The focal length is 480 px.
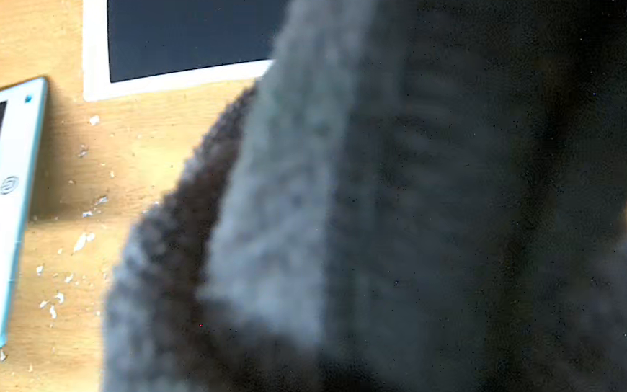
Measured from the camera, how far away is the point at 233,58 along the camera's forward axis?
29.2 cm

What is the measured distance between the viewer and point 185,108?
300 millimetres

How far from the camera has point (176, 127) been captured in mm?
301

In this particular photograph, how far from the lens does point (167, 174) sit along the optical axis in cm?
30.3

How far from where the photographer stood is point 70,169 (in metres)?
0.32

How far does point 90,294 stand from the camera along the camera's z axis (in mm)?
312

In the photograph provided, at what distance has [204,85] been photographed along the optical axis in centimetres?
29.8
